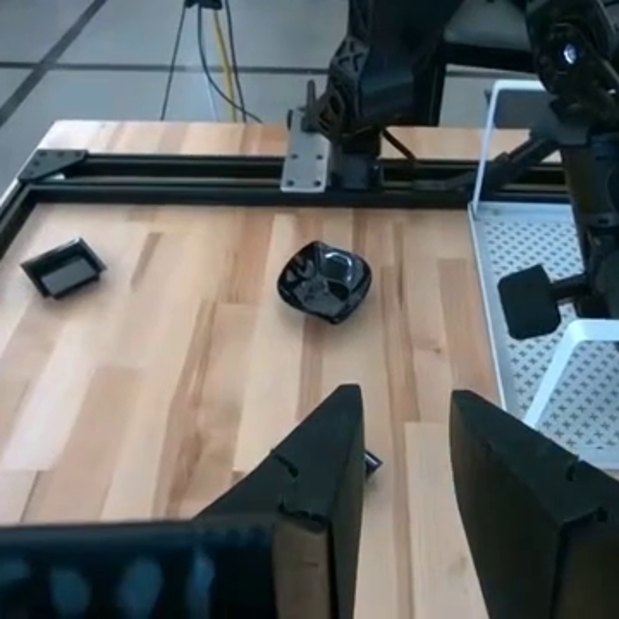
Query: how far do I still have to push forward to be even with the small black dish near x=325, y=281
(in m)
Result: Roughly 0.405 m.
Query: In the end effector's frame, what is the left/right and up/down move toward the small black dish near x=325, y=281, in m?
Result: Move the gripper 0.046 m to the left and 0.093 m down.
